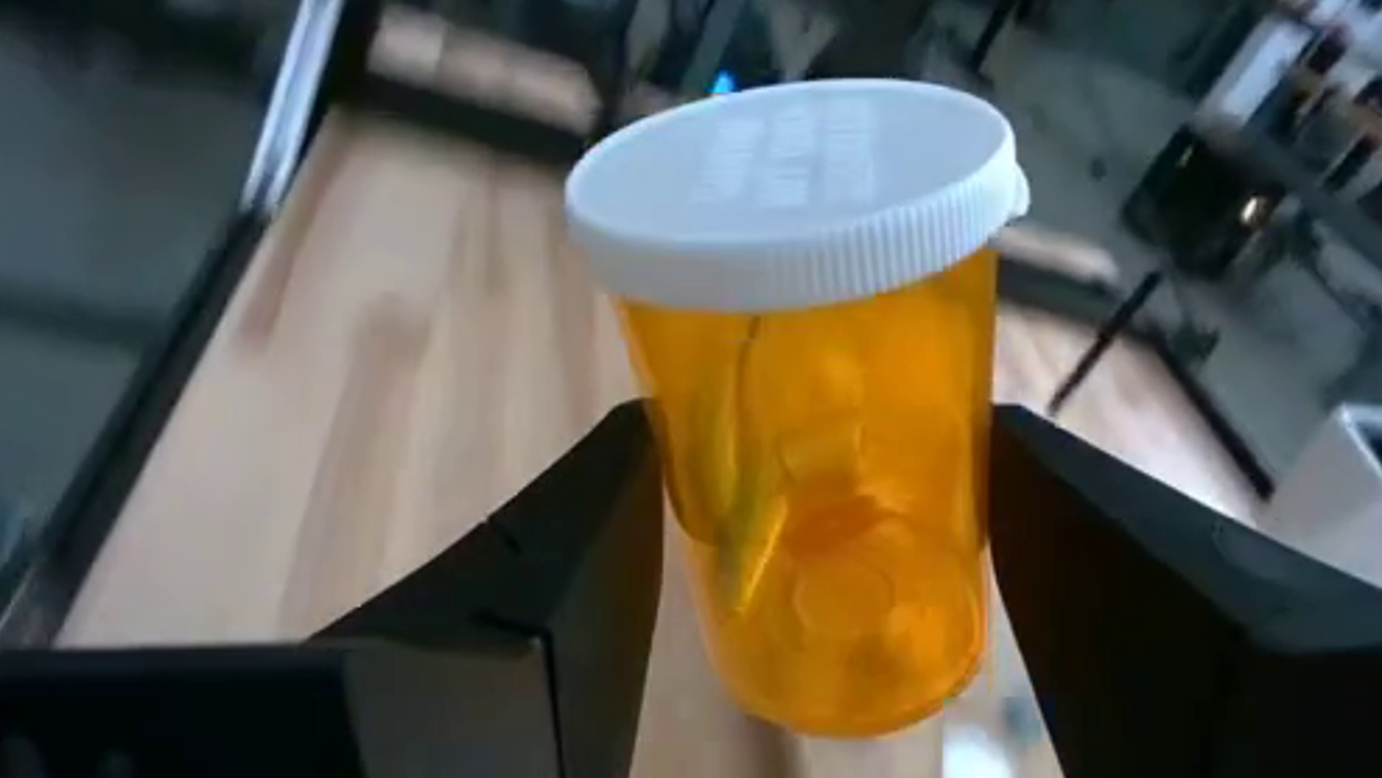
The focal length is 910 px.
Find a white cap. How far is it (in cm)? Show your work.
Position in the image: (779, 197)
Endpoints: (572, 232), (1014, 159)
Span in the image = sqrt((1014 - 572)^2 + (232 - 159)^2) = 448 px
Real span: about 4.0 cm
Distance = focal length * real span / span in the image = 910 * 4.0 / 448 = 8.1 cm
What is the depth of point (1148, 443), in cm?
70.1
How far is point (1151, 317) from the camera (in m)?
0.848
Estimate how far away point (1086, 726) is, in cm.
8.4
